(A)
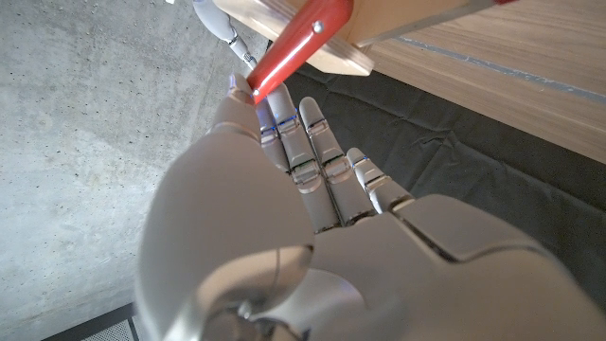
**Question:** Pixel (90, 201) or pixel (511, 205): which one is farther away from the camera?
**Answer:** pixel (90, 201)

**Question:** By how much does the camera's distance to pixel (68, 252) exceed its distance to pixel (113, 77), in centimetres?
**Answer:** about 20.1 cm

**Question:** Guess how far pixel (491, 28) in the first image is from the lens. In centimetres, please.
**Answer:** about 22.9 cm

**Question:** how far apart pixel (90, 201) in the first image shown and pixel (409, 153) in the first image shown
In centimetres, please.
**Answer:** about 118.3 cm

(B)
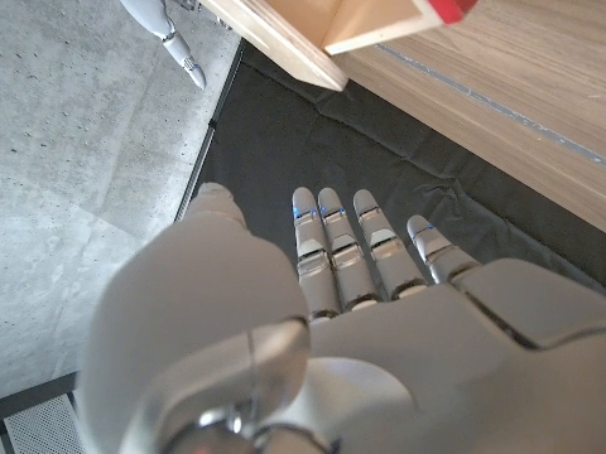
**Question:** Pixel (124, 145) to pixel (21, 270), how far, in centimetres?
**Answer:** about 49.1 cm

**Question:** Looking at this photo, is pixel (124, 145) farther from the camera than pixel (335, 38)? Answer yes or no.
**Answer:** yes

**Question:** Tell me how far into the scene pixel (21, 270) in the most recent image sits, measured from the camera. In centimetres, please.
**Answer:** about 97.7 cm

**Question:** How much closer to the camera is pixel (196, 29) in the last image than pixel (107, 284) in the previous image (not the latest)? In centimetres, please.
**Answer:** 22.2 cm

